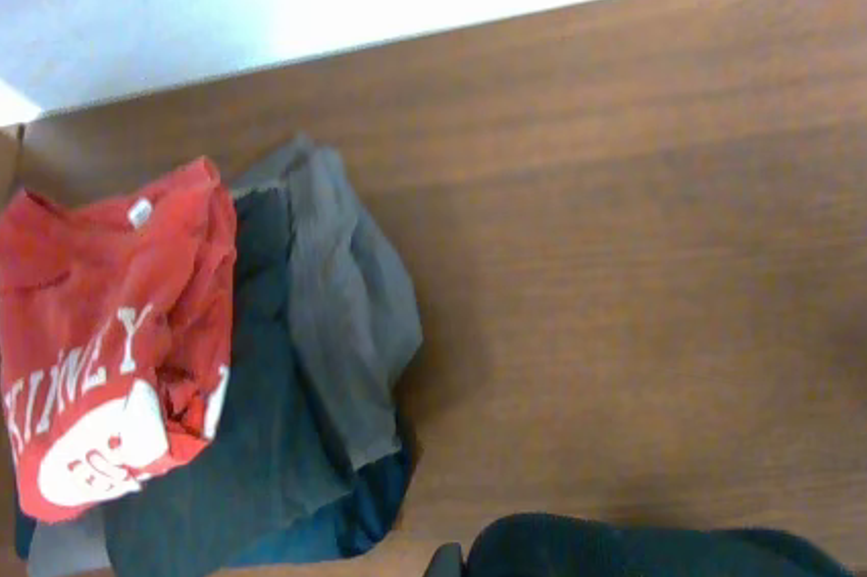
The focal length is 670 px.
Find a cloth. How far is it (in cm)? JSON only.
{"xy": [111, 268], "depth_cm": 39.8}
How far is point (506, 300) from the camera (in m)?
0.477
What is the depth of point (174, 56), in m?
0.599
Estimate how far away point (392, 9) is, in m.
0.547
